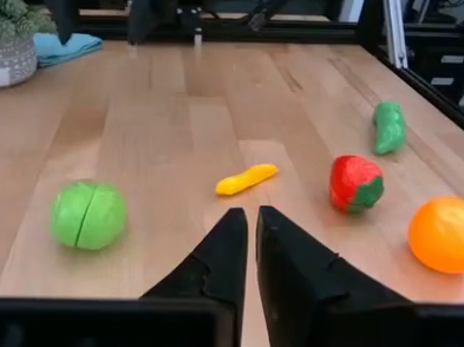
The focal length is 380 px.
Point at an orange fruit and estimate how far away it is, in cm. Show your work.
Pixel: (452, 231)
Edge pixels: (440, 271), (463, 199)
Span in the image = sqrt((463 - 440)**2 + (271 - 199)**2) = 76 px
Actual span ~ 5.4 cm
Distance from the camera = focal length * actual span / span in the image = 380 * 5.4 / 76 = 27.0 cm
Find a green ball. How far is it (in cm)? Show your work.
Pixel: (90, 205)
Edge pixels: (52, 213), (125, 219)
Span in the image = sqrt((125 - 52)**2 + (219 - 213)**2) = 73 px
Actual span ~ 4.9 cm
Distance from the camera = focal length * actual span / span in the image = 380 * 4.9 / 73 = 25.5 cm
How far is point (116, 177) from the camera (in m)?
0.34
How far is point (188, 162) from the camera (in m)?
0.37
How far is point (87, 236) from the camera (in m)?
0.26
